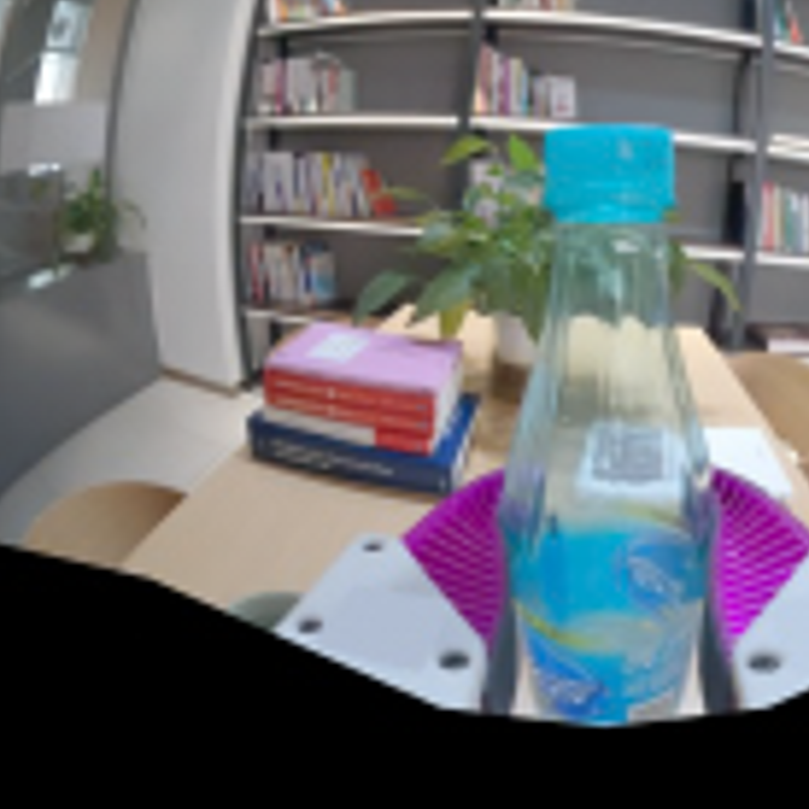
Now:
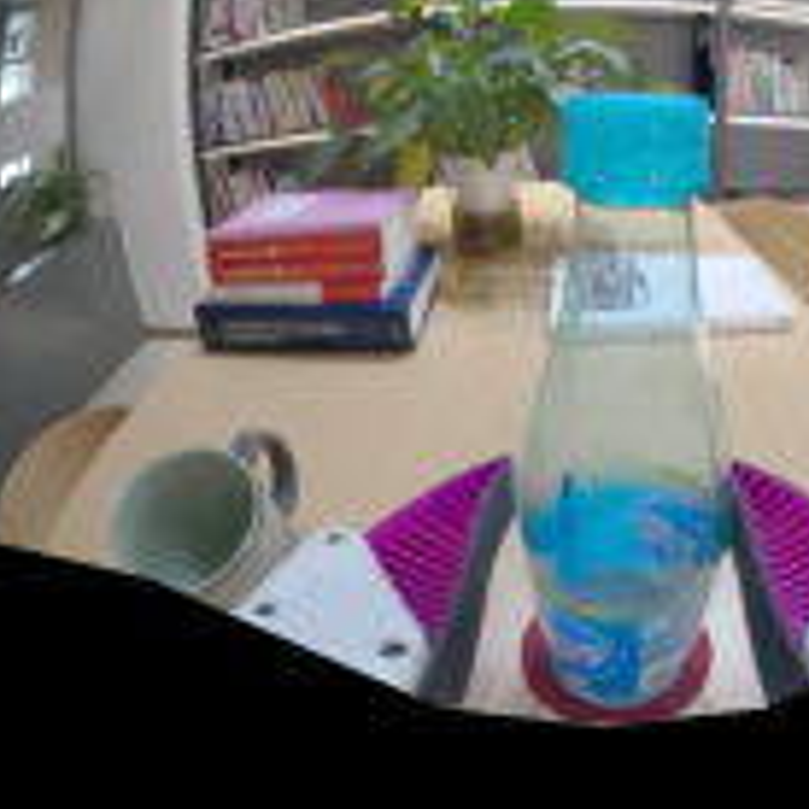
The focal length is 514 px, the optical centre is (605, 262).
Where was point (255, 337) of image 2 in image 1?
[305, 460]
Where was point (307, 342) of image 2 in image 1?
[356, 475]
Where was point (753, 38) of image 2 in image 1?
[786, 176]
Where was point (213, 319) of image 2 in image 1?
[266, 435]
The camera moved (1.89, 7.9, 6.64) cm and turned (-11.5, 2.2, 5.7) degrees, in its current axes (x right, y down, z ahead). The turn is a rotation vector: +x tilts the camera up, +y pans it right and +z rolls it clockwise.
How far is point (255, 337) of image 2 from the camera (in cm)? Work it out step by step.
Match in image 1: (305, 460)
Lens distortion: too large to triangulate
Estimated depth ~ 40.9 cm
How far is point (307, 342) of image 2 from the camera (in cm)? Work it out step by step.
Match in image 1: (356, 475)
Lens distortion: too large to triangulate
Estimated depth ~ 42.1 cm
